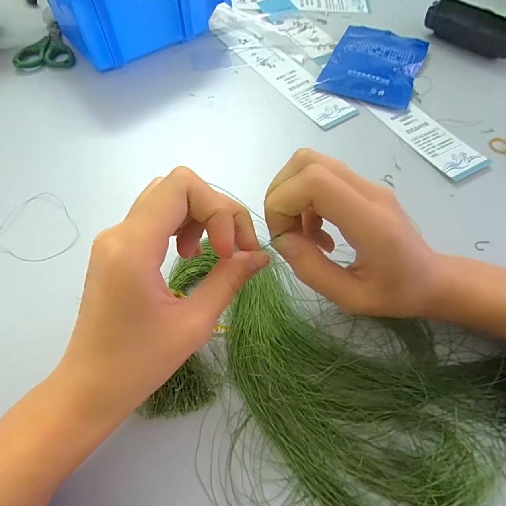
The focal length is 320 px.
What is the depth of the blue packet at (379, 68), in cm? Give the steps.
Endpoints: (321, 71), (412, 95)
Actual size ≈ 10.5 cm
Apparent size = √((412 − 321)² + (95 − 71)²) = 94 px
Depth = focal length × actual size ÷ apparent size = 320 × 10.5 ÷ 94 = 35.7 cm
